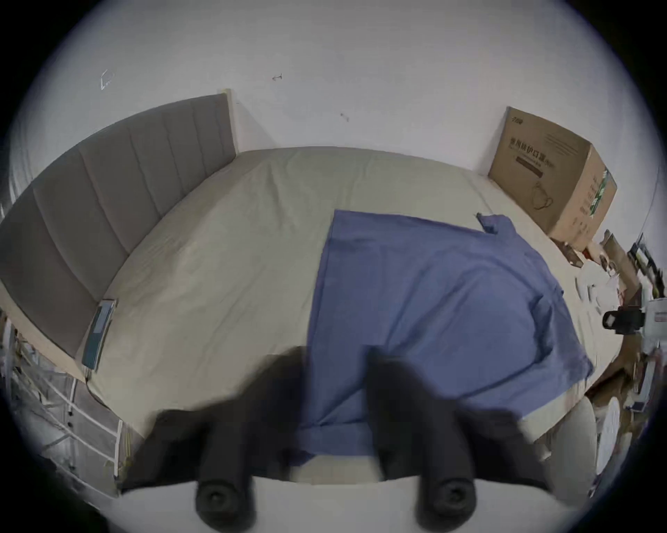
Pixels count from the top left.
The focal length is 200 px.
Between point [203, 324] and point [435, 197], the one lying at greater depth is point [435, 197].
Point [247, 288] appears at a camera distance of thirty centimetres.
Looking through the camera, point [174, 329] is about twenty-four centimetres away.
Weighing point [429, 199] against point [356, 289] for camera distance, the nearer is point [356, 289].
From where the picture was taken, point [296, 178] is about fifty-nine centimetres away.
